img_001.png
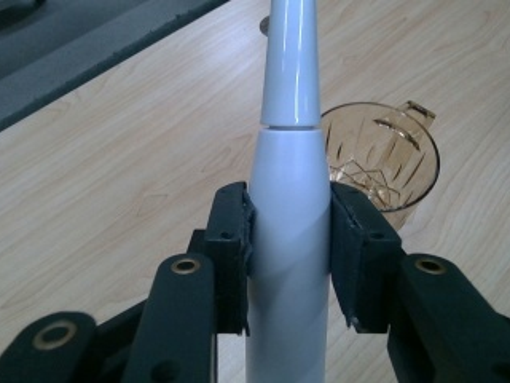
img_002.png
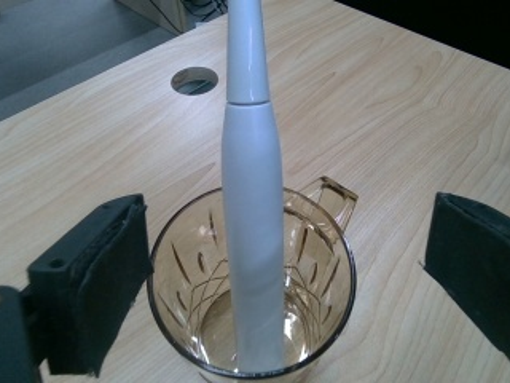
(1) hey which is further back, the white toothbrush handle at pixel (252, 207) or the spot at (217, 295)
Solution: the spot at (217, 295)
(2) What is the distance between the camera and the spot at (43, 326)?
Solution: approx. 62 mm
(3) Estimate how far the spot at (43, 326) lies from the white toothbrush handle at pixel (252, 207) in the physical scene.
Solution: approx. 80 mm
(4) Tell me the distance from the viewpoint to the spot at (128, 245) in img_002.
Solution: approx. 81 mm
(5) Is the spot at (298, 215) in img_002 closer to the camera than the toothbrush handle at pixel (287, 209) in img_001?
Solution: no
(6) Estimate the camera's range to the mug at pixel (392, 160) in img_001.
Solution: approx. 247 mm
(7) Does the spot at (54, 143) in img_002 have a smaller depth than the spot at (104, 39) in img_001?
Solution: yes
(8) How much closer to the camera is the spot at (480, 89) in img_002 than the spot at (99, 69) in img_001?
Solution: 926 mm
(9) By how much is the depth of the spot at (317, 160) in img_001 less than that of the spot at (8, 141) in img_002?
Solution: 217 mm
